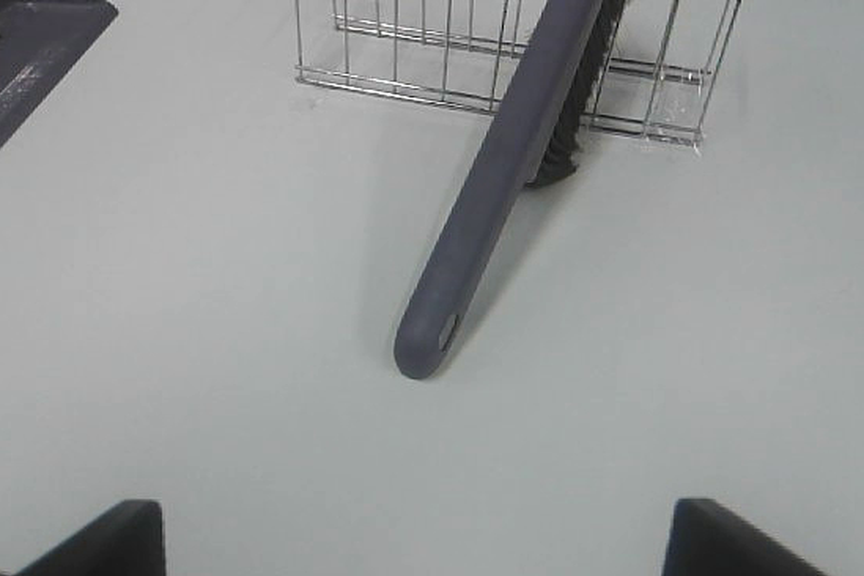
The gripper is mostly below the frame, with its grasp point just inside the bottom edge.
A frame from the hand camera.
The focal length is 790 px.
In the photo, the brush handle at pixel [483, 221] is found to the right of the gripper.
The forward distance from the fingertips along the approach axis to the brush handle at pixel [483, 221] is 31.4 centimetres.
